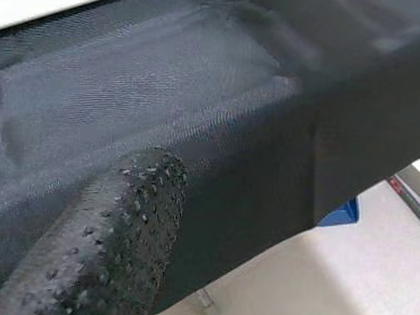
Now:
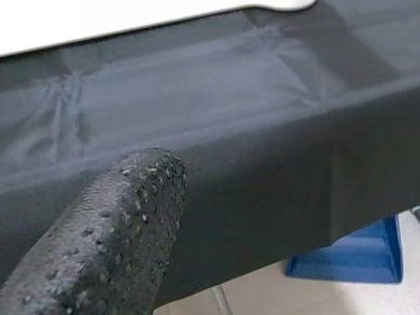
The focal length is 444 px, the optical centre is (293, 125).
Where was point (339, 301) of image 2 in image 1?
[300, 246]
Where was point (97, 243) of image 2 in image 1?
on the gripper
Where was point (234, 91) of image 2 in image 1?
[194, 73]
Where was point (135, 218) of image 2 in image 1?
on the gripper
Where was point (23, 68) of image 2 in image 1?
out of view
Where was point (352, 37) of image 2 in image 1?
out of view
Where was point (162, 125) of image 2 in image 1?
[114, 127]
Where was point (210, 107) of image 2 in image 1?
[169, 97]
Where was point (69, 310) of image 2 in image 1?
on the gripper
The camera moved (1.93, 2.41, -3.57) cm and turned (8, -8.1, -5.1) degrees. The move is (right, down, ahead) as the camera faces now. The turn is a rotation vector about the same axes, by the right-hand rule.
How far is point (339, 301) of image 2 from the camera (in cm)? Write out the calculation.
Match in image 1: (300, 246)
Lens distortion: small
Corrected for the turn = (300, 246) rotated by (-8, 8.1, 5.1) degrees = (351, 321)
Shift in y = 321 - 301 = 20 px
Pixels from centre = 321 - 125 = 196 px
Depth = (focal length × move down - pixels from centre × move ahead) / shift = (444 × 2.41 - 196 × (-3.57)) / 20 = (1070.04 - (-699.72)) / 20 = 1769.76 / 20 = 88.5 cm
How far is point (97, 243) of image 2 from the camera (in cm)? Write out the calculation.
Match in image 1: it moves with the camera, so can't triangulate
Depth by eye ≈ 6.3 cm
